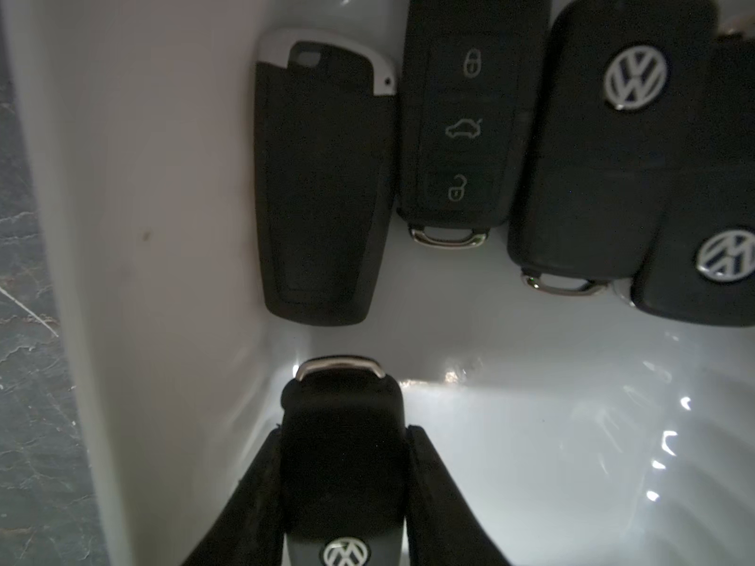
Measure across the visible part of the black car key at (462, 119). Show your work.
Real span: about 3.2 cm
Endpoints: (401, 113), (530, 127)
Span in pixels = sqrt((530 - 401)^2 + (127 - 113)^2) = 130 px
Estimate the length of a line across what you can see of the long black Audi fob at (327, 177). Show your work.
Real span: about 3.8 cm
Endpoints: (255, 176), (394, 178)
Span in pixels = sqrt((394 - 255)^2 + (178 - 176)^2) = 139 px
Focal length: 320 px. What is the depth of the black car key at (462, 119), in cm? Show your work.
Distance from the camera = focal length * real span / span in pixels = 320 * 3.2 / 130 = 7.9 cm
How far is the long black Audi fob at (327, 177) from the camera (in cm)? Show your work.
Distance from the camera = focal length * real span / span in pixels = 320 * 3.8 / 139 = 8.7 cm
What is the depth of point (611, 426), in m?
0.108
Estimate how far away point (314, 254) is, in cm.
9.0
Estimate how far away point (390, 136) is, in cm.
8.3
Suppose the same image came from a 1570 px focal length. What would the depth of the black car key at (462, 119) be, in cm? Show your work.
Distance from the camera = focal length * real span / span in pixels = 1570 * 3.2 / 130 = 38.6 cm
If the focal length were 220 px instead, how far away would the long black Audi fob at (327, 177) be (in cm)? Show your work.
Distance from the camera = focal length * real span / span in pixels = 220 * 3.8 / 139 = 6.0 cm
